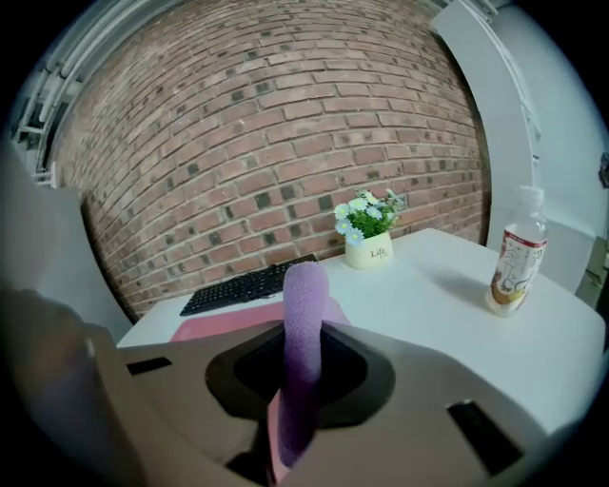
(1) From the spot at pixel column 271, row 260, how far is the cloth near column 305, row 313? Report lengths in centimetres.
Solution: approximately 39.6 cm
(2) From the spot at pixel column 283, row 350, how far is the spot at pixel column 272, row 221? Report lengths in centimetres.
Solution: approximately 38.4 cm
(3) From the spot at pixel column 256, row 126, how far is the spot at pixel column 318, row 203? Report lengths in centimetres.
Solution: approximately 29.8 cm
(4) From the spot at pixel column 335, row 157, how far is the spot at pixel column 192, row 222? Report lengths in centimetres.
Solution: approximately 49.7 cm
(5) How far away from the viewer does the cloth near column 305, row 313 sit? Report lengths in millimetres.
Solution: approximately 88 mm
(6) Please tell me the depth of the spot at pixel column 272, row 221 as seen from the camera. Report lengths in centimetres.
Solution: approximately 42.8 cm
